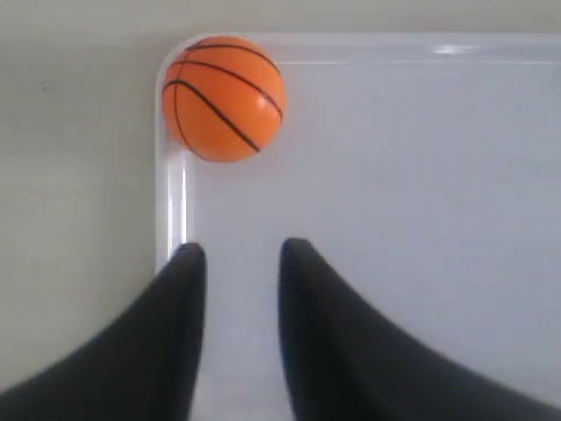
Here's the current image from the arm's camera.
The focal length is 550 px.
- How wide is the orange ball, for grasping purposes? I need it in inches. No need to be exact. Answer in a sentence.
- Width-wise, the orange ball comes in at 2 inches.
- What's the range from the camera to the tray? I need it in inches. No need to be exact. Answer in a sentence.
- From the lens, the tray is about 12 inches away.
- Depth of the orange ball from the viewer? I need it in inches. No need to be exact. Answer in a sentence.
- In this image, the depth of the orange ball is roughly 9 inches.
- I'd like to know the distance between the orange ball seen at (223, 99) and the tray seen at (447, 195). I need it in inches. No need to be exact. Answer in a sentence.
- Measured point to point, the orange ball and the tray are 6 inches apart.
